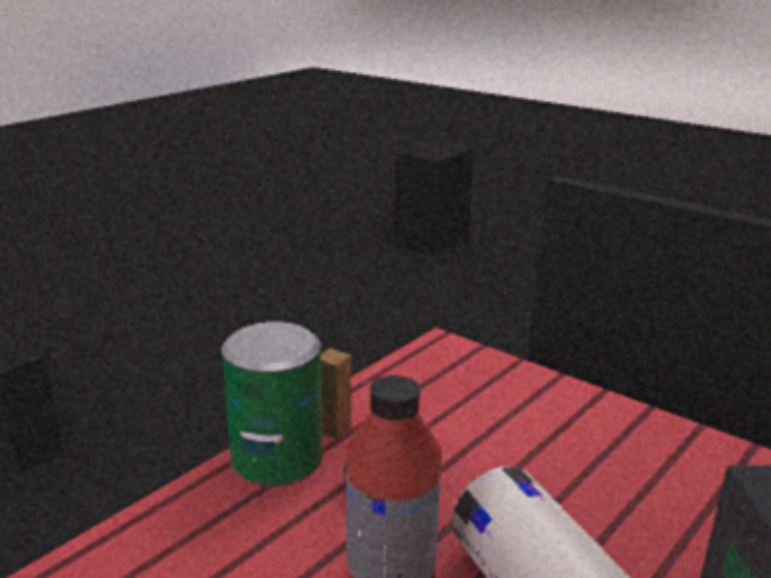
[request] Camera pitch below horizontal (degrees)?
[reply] 24°
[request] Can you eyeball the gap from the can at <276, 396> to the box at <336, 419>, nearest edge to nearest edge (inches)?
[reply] 0.6 inches
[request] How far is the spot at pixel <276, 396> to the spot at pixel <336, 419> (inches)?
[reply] 3.9 inches
